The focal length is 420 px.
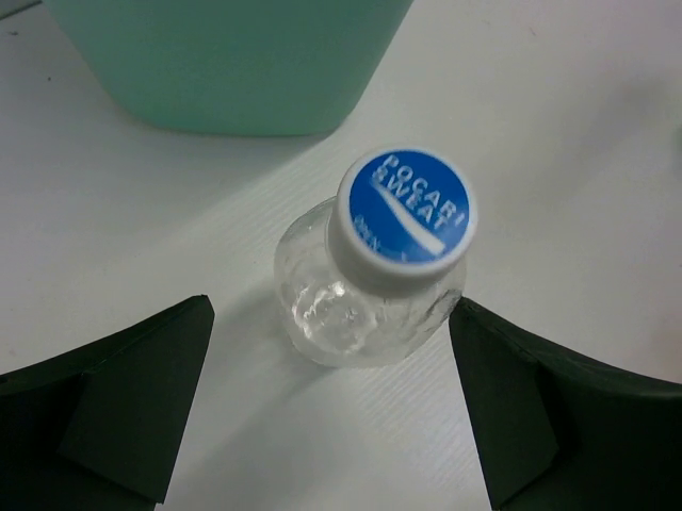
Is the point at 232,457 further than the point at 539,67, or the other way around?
the point at 539,67

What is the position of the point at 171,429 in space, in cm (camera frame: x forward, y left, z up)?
(11.8, 5.0, -5.0)

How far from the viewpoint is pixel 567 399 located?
0.237 ft

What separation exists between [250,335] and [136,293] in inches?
3.02

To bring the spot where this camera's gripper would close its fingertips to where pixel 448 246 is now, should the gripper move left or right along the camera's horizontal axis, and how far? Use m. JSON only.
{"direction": "right", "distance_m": 0.031}

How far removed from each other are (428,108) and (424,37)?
0.067 meters

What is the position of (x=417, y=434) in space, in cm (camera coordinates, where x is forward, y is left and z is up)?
(28.0, -4.9, -12.1)

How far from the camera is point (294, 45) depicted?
198mm

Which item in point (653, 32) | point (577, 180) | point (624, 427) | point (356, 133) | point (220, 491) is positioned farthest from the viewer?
point (653, 32)

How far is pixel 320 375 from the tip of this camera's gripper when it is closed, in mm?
141

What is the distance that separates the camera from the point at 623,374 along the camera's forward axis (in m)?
0.081

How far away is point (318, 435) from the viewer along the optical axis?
267mm

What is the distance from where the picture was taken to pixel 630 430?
0.185 feet

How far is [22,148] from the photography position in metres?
0.269

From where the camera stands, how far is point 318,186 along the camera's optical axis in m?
0.304

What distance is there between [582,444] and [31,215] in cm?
31.1

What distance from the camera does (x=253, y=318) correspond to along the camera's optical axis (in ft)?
0.903

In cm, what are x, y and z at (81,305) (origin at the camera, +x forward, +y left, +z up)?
(25.6, 16.3, -3.0)

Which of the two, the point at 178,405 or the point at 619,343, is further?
the point at 619,343

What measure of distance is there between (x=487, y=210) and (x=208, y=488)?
10.79 inches

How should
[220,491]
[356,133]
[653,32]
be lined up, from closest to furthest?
1. [220,491]
2. [356,133]
3. [653,32]

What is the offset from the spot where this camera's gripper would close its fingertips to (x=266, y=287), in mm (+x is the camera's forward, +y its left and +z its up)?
(132, 46, -3)

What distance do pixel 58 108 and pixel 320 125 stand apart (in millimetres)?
177

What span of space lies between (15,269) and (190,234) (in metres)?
0.104

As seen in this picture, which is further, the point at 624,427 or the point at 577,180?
the point at 577,180

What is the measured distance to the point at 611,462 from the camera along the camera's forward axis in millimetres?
61

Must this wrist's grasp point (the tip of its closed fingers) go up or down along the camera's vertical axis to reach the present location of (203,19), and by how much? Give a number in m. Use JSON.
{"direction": "up", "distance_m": 0.117}
